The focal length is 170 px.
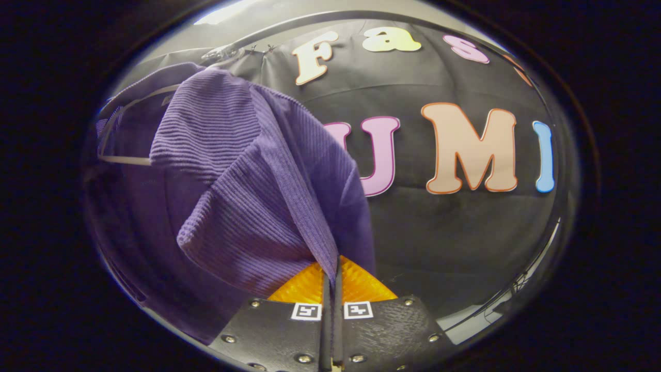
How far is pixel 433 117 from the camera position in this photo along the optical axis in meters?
0.34

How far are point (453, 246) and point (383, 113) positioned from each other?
53.0cm

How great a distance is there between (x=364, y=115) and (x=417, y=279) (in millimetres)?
683

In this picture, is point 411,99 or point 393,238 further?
point 393,238

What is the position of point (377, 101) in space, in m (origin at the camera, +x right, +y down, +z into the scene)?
(0.142, -0.322, 0.439)

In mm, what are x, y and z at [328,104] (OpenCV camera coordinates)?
(-16, -359, 532)

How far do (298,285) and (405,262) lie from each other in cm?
54.0

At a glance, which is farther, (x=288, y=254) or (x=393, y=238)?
(x=393, y=238)

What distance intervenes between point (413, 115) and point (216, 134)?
48.2 cm

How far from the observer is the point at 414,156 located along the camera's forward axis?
420 mm

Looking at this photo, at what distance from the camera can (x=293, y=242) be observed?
0.381 feet

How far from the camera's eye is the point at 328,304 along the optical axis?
0.07 meters

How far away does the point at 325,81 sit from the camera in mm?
518

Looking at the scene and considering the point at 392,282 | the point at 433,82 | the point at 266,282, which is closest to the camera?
the point at 266,282

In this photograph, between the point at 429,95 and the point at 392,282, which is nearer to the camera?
the point at 429,95

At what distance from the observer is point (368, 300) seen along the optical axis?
7.2 centimetres

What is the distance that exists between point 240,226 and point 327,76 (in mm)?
684

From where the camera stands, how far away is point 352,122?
1.640 feet

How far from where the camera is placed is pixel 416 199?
447mm

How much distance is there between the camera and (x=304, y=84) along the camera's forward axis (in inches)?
22.39

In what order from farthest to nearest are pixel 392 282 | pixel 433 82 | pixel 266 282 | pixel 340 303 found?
pixel 392 282
pixel 433 82
pixel 266 282
pixel 340 303

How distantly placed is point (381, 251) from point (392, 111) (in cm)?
52.7

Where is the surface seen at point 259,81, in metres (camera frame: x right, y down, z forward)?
(-0.405, -0.683, 0.657)
